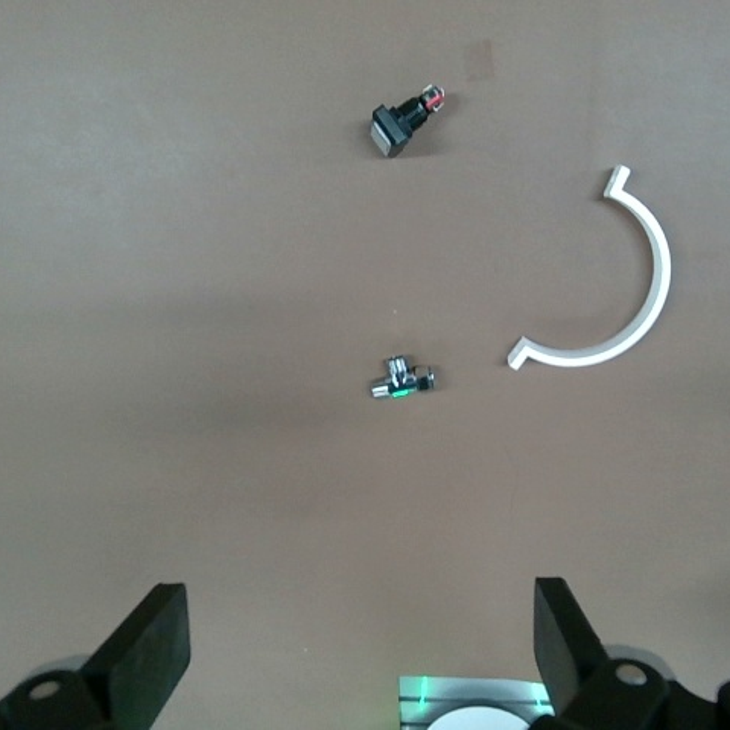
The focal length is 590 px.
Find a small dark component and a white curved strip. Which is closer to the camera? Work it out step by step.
Small dark component: at (394, 125), depth ~ 46.7 cm
White curved strip: at (590, 356), depth ~ 53.5 cm
Comparison: 46.7 < 53.5
Answer: small dark component
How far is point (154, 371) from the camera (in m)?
0.594
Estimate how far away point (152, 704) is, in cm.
13.0
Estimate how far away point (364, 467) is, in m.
0.605
